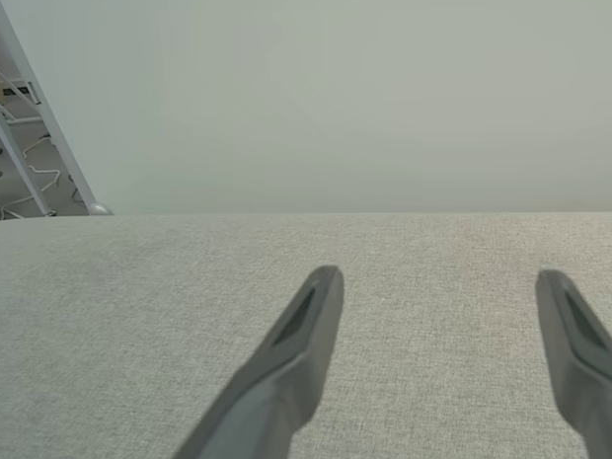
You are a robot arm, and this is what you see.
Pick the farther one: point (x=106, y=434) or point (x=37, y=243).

My answer is point (x=37, y=243).

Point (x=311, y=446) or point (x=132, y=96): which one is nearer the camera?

Point (x=311, y=446) is the nearer one.

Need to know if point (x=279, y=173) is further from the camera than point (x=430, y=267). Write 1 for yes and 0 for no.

1

